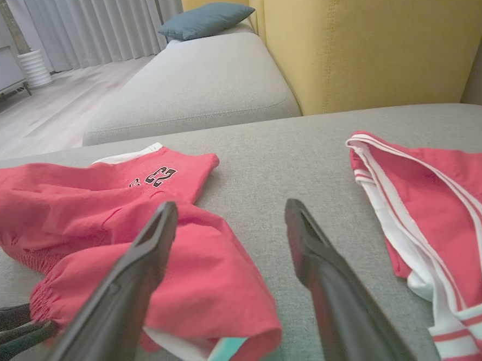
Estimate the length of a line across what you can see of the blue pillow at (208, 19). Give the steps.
Actual size: about 53.8 cm
Opposite edges: (164, 35), (247, 6)
Size in the image = sqrt((247 - 164)^2 + (35 - 6)^2) = 88 px
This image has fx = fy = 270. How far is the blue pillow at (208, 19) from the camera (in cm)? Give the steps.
Distance from the camera = focal length * actual size / size in the image = 270 * 53.8 / 88 = 165.1 cm
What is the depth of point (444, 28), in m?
0.449
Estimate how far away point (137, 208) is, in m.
0.199
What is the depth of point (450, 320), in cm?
14.8
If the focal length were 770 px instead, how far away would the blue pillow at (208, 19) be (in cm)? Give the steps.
Distance from the camera = focal length * actual size / size in the image = 770 * 53.8 / 88 = 470.8 cm
